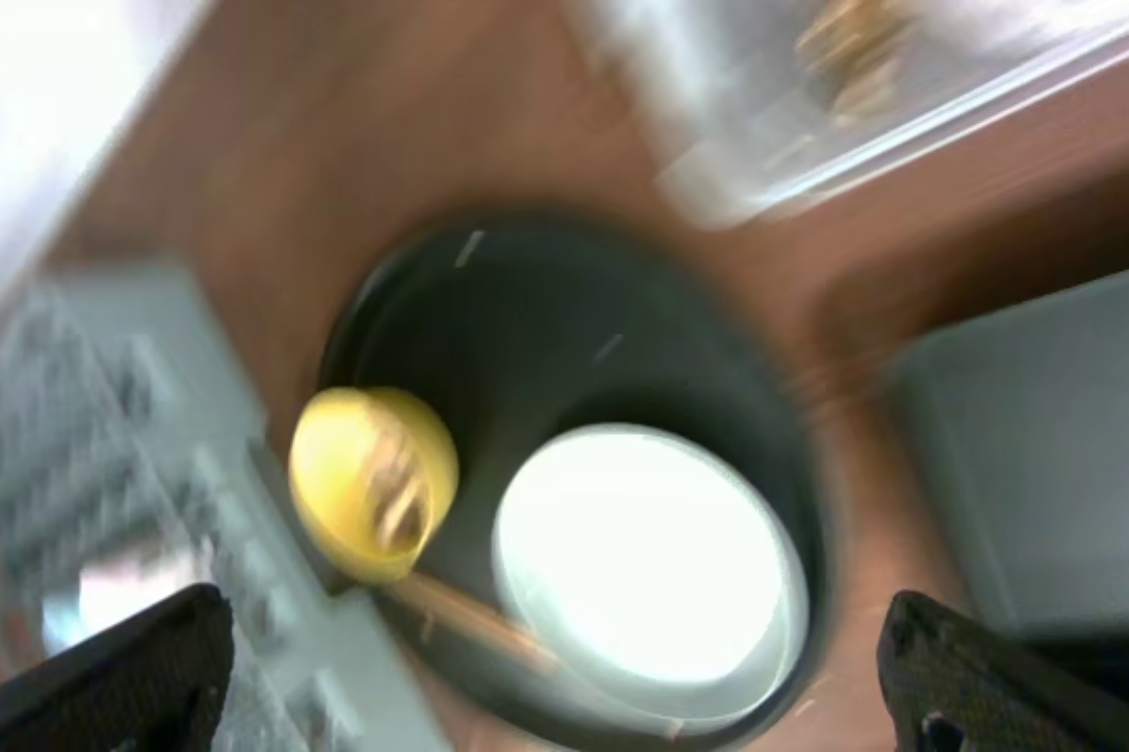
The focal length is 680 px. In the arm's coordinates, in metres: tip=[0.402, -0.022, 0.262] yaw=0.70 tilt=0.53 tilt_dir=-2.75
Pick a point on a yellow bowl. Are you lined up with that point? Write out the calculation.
Yellow bowl: pixel (346, 414)
Going straight down, the gripper lands at: (830, 314)
Gap right in the image ≈ -0.295 m
Gap up in the image ≈ -0.094 m
Image right, in the arm's axes = (cos(yaw), sin(yaw)) = (cos(0.70), sin(0.70)) = (0.765, 0.644)
Image up, in the arm's axes = (-sin(yaw), cos(yaw)) = (-0.644, 0.765)
Move = gap right × image right + gap up × image up = -0.295 × (0.765, 0.644) + (-0.094) × (-0.644, 0.765) = (-0.165, -0.262) m
Target = tip + move = (0.402, -0.022) + (-0.165, -0.262) = (0.237, -0.284) m
Length of the move = √((-0.165)² + (-0.262)²) = 0.310 m
Lined up (within 0.02 m)? 0.310 ≥ 0.02, so no
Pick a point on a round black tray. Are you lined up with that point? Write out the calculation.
Round black tray: pixel (527, 320)
Going straight down, the gripper lands at: (830, 314)
Gap right in the image ≈ -0.166 m
Gap up in the image ≈ -0.021 m
Image right, in the arm's axes = (cos(yaw), sin(yaw)) = (cos(0.70), sin(0.70)) = (0.765, 0.644)
Image up, in the arm's axes = (-sin(yaw), cos(yaw)) = (-0.644, 0.765)
Move = gap right × image right + gap up × image up = -0.166 × (0.765, 0.644) + (-0.021) × (-0.644, 0.765) = (-0.113, -0.123) m
Target = tip + move = (0.402, -0.022) + (-0.113, -0.123) = (0.289, -0.145) m
Length of the move = √((-0.113)² + (-0.123)²) = 0.167 m
Lined up (within 0.02 m)? 0.167 ≥ 0.02, so no
